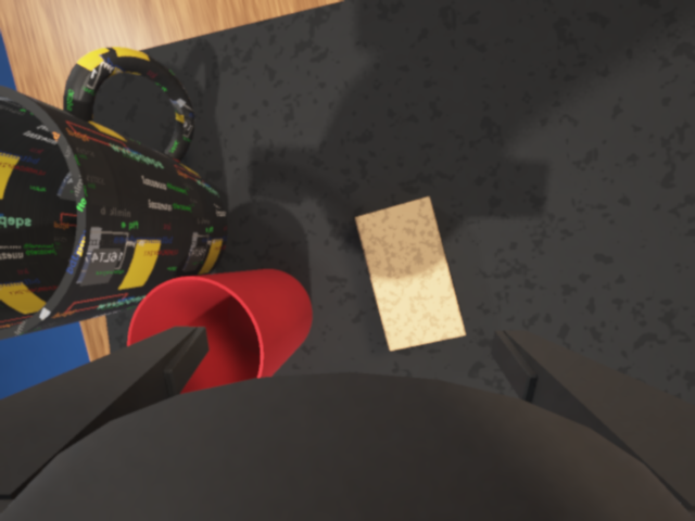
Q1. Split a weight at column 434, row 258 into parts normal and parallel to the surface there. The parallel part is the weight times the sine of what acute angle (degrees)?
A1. 0 degrees

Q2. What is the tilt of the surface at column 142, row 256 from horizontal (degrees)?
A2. 89 degrees

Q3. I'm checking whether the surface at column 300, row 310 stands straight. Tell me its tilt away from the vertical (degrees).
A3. 2 degrees

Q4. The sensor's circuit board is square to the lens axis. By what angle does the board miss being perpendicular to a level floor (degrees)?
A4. 80 degrees

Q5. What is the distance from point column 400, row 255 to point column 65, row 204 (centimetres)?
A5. 20.5 cm

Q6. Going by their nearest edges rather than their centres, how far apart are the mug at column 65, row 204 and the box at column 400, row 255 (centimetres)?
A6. 8.7 cm

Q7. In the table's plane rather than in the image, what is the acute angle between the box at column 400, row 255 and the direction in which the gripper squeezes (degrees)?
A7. 75 degrees

